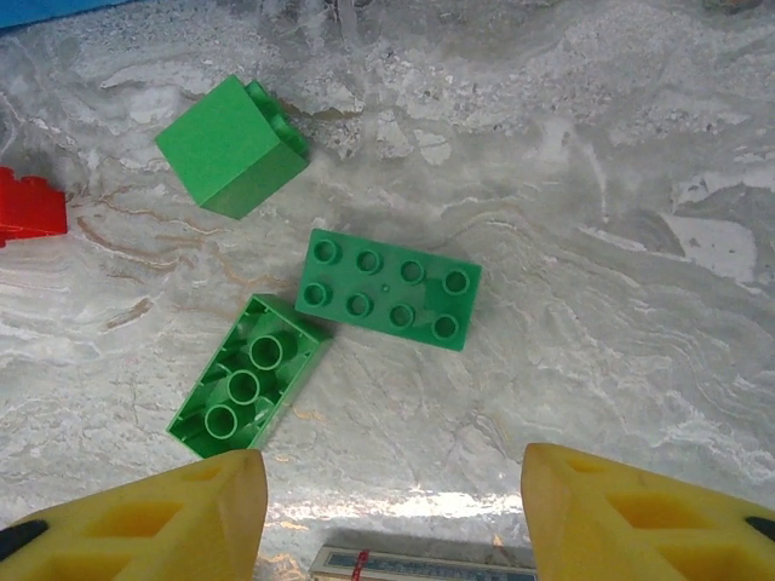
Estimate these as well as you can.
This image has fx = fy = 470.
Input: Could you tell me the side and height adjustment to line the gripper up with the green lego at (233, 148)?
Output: left: 56 mm / up: 47 mm
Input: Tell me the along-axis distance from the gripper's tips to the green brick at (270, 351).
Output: 85 mm
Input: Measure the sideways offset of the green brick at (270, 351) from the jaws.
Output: left: 46 mm
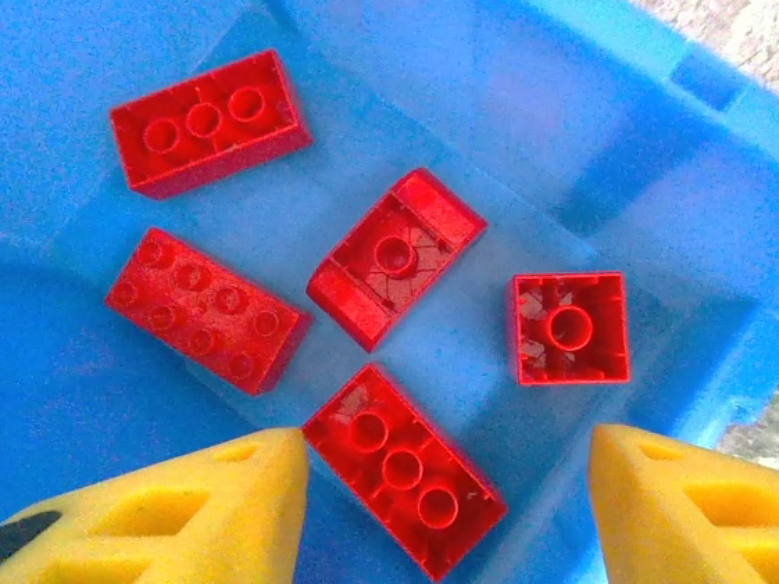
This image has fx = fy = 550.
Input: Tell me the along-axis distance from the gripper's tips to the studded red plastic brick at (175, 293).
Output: 95 mm
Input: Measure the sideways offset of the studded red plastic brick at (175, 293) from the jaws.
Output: left: 94 mm
